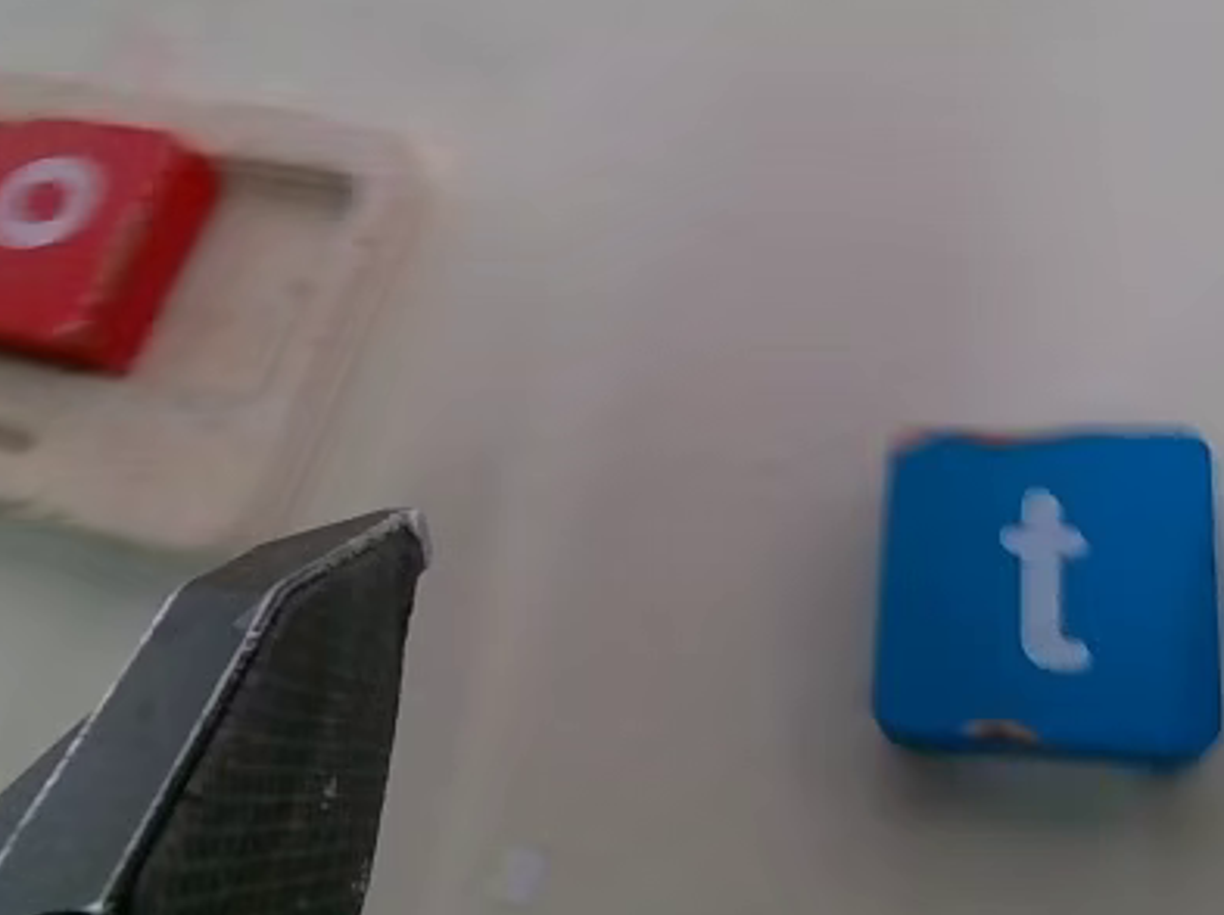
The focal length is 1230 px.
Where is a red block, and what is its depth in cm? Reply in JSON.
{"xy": [60, 238], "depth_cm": 15.3}
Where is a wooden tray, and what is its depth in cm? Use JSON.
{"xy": [179, 455], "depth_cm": 14.6}
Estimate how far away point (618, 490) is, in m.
0.138
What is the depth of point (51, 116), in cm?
16.3
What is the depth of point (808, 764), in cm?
12.1
